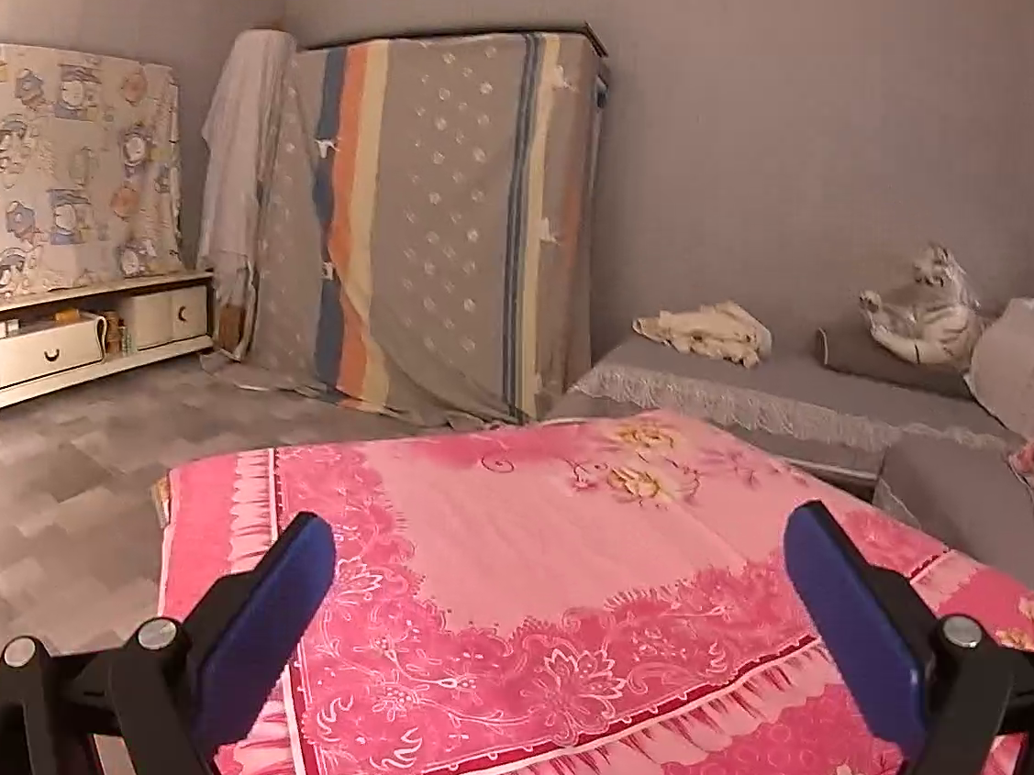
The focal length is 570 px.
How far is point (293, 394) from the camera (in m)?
2.35
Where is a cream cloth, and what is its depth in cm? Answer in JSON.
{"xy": [706, 331], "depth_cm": 205.2}
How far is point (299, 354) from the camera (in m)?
2.52
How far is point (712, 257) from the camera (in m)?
2.43
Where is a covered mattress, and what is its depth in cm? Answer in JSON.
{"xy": [431, 209], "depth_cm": 222.2}
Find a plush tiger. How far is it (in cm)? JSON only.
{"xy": [923, 309], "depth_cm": 202.2}
